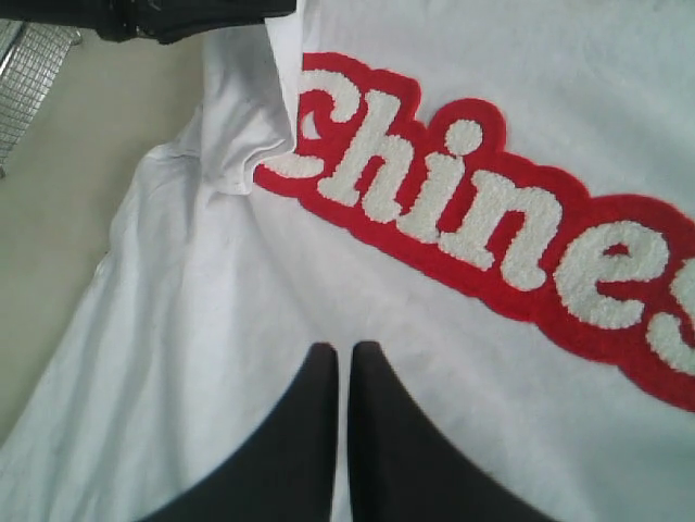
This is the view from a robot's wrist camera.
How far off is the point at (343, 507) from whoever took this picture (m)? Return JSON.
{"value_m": 0.235}
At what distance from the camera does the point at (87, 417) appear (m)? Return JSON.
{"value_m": 0.317}
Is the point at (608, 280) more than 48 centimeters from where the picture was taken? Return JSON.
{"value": false}
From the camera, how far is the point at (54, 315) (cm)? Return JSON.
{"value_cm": 36.3}
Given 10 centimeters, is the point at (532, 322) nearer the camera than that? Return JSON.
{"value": false}
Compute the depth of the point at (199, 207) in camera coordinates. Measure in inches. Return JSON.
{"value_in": 12.4}
